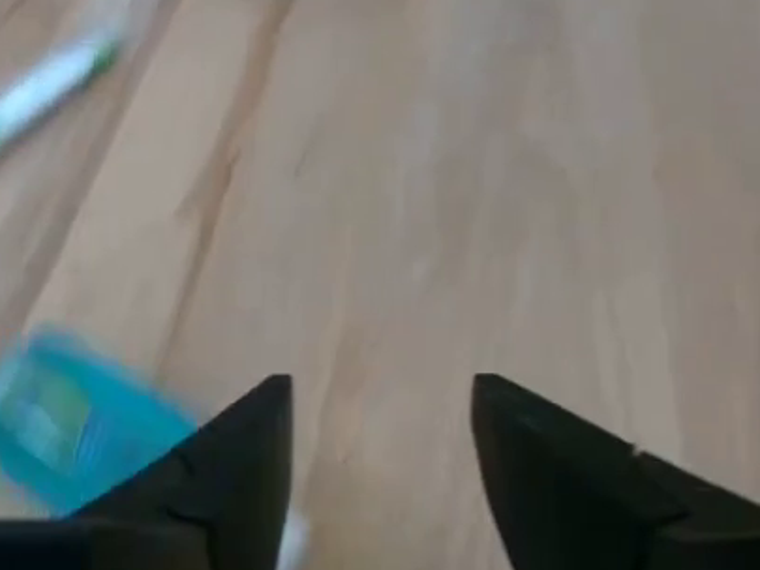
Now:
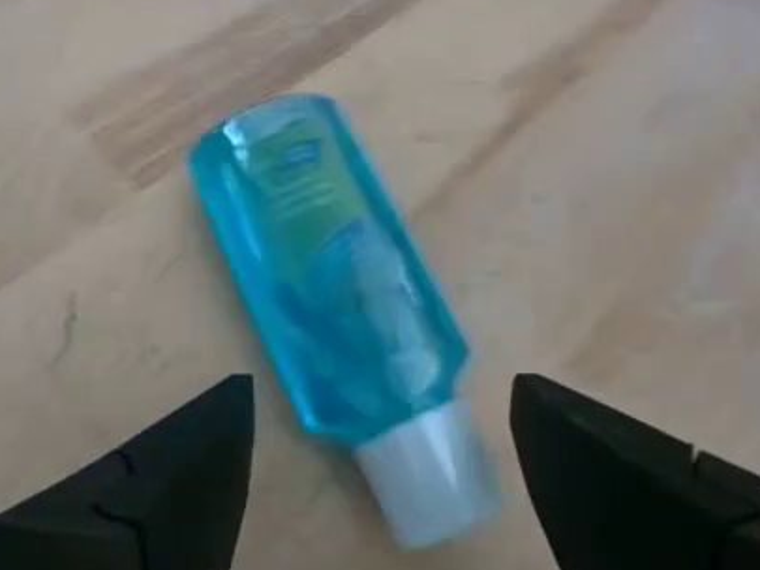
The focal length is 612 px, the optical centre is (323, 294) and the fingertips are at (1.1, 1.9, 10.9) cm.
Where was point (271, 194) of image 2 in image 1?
[22, 440]
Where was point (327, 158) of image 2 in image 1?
[46, 394]
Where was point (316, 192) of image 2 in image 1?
[47, 425]
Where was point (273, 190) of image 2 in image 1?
[22, 436]
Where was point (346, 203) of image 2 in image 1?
[77, 411]
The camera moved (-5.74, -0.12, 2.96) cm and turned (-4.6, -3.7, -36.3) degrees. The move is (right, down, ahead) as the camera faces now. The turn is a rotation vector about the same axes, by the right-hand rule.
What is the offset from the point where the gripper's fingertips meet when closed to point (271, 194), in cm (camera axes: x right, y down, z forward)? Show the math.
Match in image 1: (22, 440)
Lens distortion: small
Corrected for the turn = (22, 440) rotated by (4.6, 3.7, 36.3) degrees = (56, 202)
Disparity in x = 56 − 271 = -215 px
Pixels from centre = 56 − 323 = -267 px
Depth = (focal length × move right − pixels from centre × move ahead) / disparity = (612 × (-5.74) − (-267) × 2.96) / (-215) = (-3512.88 − (-790.32)) / (-215) = -2722.56 / (-215) = 12.7 cm
Right of the camera = (x − centre x) × depth / focal length = (271 − 323) × 12.7 / 612 = -1.1 cm
Down from the camera = (y − centre y) × depth / focal length = (194 − 294) × 12.7 / 612 = -2.1 cm
Offset = (right, down, depth) − fingertips = (-1.1, -2.1, 12.7) − (1.1, 1.9, 10.9) = (-2.2, -4.0, 1.8) cm
Between the fingers? no
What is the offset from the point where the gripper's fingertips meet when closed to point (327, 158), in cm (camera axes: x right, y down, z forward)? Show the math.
Match in image 1: (46, 394)
Lens distortion: small
Corrected for the turn = (46, 394) rotated by (4.6, 3.7, 36.3) degrees = (99, 179)
Disparity in x = 99 − 327 = -228 px
Pixels from centre = 99 − 323 = -224 px
Depth = (focal length × move right − pixels from centre × move ahead) / disparity = (612 × (-5.74) − (-224) × 2.96) / (-228) = (-3512.88 − (-663.04)) / (-228) = -2849.84 / (-228) = 12.5 cm
Right of the camera = (x − centre x) × depth / focal length = (327 − 323) × 12.5 / 612 = 0.1 cm
Down from the camera = (y − centre y) × depth / focal length = (158 − 294) × 12.5 / 612 = -2.8 cm
Offset = (right, down, depth) − fingertips = (0.1, -2.8, 12.5) − (1.1, 1.9, 10.9) = (-1.0, -4.7, 1.6) cm
Between the fingers? no
